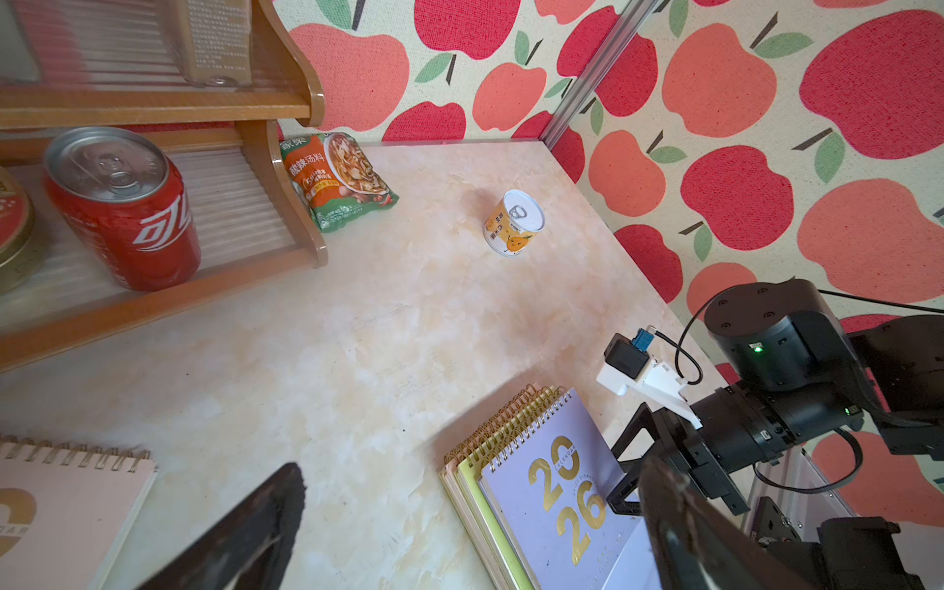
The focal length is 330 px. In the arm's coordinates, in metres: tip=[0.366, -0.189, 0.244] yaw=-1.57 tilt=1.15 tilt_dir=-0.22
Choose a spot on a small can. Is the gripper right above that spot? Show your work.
Small can: pixel (116, 191)
Going straight down, the gripper lands at: (340, 521)
Gap right in the picture ≈ -0.180 m
Gap up in the picture ≈ 0.148 m
Picture right, in the arm's axes = (cos(yaw), sin(yaw)) = (cos(-1.57), sin(-1.57)) = (0.001, -1.000)
Picture up, in the arm's axes = (-sin(yaw), cos(yaw)) = (1.000, 0.001)
Move = gap right × picture right + gap up × picture up = -0.180 × (0.001, -1.000) + 0.148 × (1.000, 0.001) = (0.148, 0.180) m
Target = tip + move = (0.366, -0.189) + (0.148, 0.180) = (0.514, -0.009) m
Distance to move = √(0.148² + 0.180²) = 0.233 m
Lined up (within 0.02 m)? 0.233 ≥ 0.02, so no
